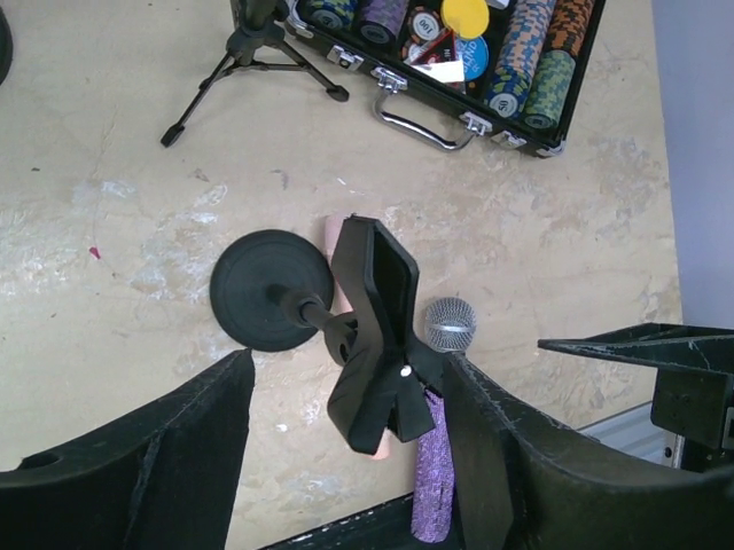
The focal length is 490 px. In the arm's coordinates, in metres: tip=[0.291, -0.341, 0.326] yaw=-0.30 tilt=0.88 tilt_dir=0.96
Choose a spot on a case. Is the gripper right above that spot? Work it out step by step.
Case: pixel (348, 50)
Going straight down, the gripper lands at: (243, 299)
Gap right in the picture: about 0.083 m
Gap up in the picture: about 0.215 m
Picture right, in the arm's axes = (cos(yaw), sin(yaw)) = (cos(-0.30), sin(-0.30)) = (0.955, -0.296)
Picture up, in the arm's axes = (-sin(yaw), cos(yaw)) = (0.296, 0.955)
Move = gap right * picture right + gap up * picture up = 0.083 * (0.955, -0.296) + 0.215 * (0.296, 0.955) = (0.143, 0.181) m
New position = tip + move = (0.291, -0.341) + (0.143, 0.181) = (0.434, -0.160) m
Length of the move = sqrt(0.143^2 + 0.181^2) = 0.231 m
Lined up (within 0.02 m)? 0.231 >= 0.02, so no
